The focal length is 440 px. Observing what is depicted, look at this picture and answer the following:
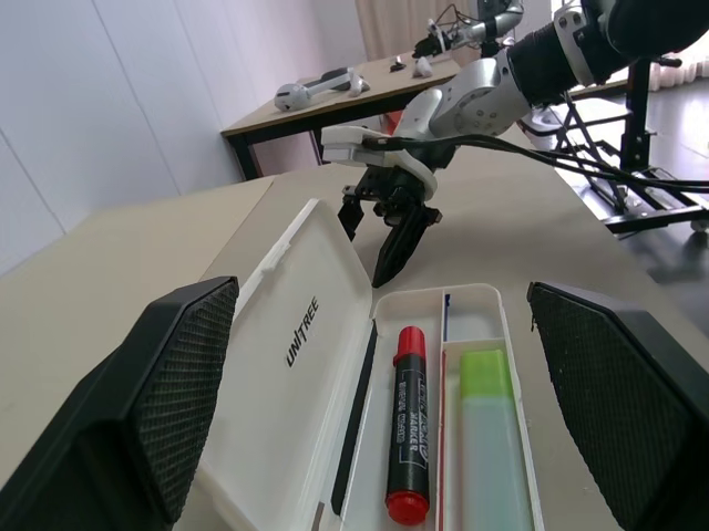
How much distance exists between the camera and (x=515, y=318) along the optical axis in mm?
281

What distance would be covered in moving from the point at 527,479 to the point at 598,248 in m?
0.214

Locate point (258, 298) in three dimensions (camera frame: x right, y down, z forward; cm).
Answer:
(-4.5, 1.4, 20.7)

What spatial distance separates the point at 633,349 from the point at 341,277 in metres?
0.249

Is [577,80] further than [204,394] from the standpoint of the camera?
Yes

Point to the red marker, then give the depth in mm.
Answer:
(409, 438), 208 mm

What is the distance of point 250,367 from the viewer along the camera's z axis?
0.188m

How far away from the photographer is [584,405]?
0.258ft

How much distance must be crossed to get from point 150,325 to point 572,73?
35.7cm

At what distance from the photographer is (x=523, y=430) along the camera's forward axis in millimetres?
201

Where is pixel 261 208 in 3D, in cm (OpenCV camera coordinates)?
(-13.6, -8.7, 64.2)

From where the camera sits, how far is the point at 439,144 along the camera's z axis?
1.228 ft

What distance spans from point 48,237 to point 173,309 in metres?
0.813

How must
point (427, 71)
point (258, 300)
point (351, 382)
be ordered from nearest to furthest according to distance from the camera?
point (258, 300)
point (351, 382)
point (427, 71)

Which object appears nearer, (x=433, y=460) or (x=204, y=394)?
(x=204, y=394)

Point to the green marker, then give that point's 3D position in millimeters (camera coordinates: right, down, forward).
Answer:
[485, 441], at (61, 82, 204)

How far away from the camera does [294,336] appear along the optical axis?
22.9 cm

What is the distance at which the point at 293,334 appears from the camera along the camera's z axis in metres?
0.229

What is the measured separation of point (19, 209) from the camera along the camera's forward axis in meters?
0.683
